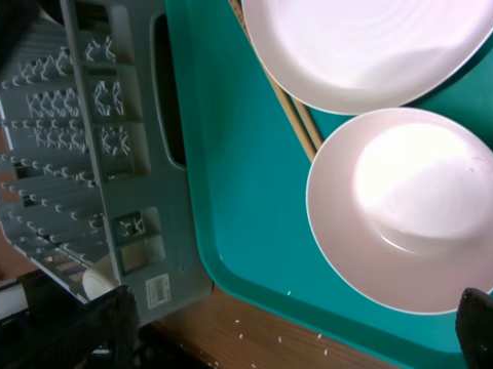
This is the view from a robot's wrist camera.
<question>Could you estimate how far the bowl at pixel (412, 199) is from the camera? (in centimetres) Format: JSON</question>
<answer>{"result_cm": 22.3}</answer>
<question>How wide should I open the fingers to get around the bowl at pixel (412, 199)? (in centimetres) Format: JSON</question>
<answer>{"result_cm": 12.5}</answer>
